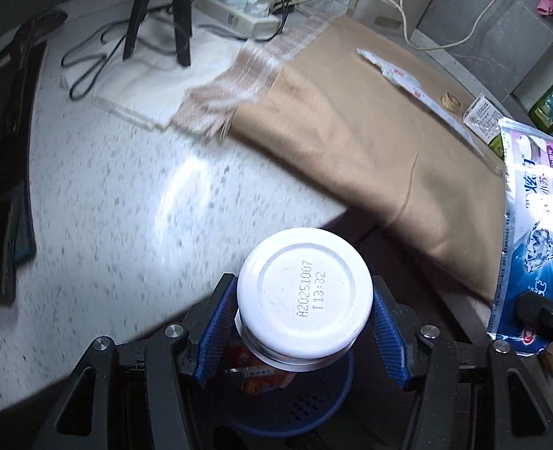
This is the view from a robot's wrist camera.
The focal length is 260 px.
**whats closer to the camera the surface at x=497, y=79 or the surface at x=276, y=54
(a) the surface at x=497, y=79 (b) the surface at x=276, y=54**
b

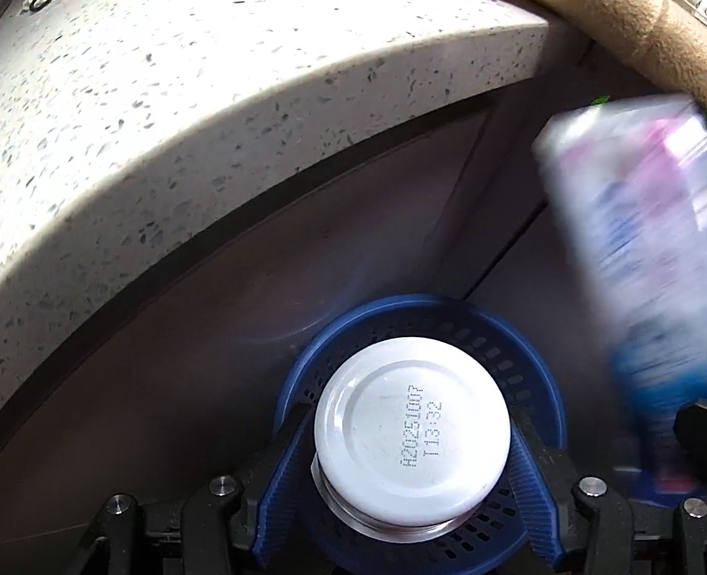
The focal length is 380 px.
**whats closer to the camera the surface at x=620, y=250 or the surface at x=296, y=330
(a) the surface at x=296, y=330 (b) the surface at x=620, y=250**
b

